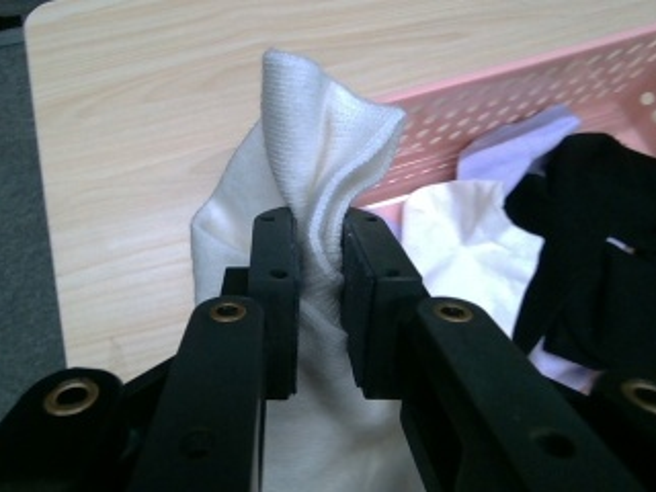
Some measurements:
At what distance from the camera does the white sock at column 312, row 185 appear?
About 116 millimetres.

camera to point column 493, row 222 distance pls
About 292 millimetres.

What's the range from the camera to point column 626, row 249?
About 319 millimetres.

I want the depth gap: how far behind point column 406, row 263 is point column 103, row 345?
About 177 millimetres.

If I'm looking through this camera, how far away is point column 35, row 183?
About 913 millimetres.

